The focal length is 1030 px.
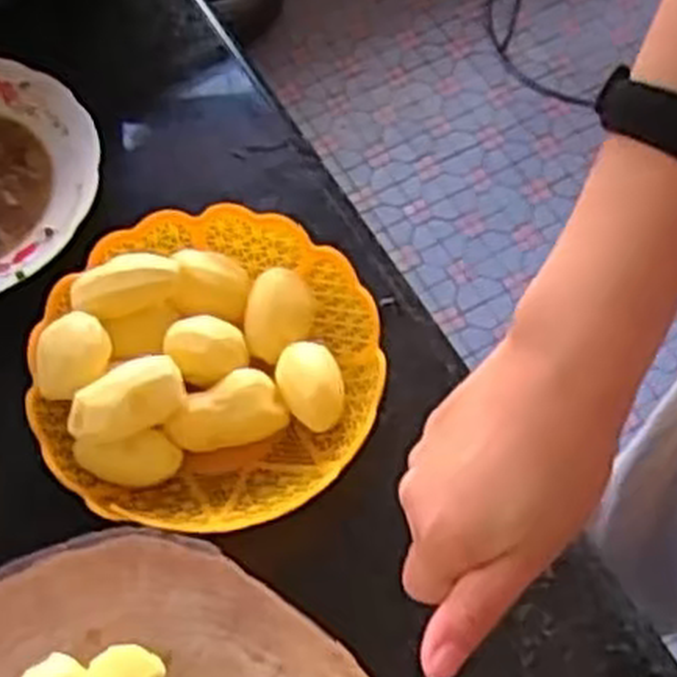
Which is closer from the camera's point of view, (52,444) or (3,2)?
(52,444)

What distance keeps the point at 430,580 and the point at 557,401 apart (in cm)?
9.9

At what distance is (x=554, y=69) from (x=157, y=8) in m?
1.078

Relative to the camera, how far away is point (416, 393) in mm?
646

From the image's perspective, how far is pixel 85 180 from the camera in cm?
68.0

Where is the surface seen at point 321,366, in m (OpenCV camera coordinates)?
(-0.011, 0.016, 0.608)

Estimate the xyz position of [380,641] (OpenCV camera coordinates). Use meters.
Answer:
(0.023, 0.169, 0.596)

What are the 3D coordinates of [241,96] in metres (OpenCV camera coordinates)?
(-0.071, -0.178, 0.745)

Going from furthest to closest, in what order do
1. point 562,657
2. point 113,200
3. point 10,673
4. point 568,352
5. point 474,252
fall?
1. point 474,252
2. point 113,200
3. point 562,657
4. point 10,673
5. point 568,352

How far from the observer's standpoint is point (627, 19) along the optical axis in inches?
69.45

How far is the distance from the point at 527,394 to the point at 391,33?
1398 millimetres

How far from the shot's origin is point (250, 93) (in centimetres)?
74.5

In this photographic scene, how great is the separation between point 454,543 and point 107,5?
0.497 metres

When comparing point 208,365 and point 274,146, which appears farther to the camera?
point 274,146

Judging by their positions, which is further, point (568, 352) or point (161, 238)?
point (161, 238)

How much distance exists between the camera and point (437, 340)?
0.668 m

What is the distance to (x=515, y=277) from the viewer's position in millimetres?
1544

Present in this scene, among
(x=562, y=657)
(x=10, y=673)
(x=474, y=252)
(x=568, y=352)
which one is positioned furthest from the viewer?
(x=474, y=252)

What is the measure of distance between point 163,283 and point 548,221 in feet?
3.484

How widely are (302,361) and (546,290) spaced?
218 mm

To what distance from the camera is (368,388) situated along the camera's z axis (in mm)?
606

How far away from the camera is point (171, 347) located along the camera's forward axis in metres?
0.605

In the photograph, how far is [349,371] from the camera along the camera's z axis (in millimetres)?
628
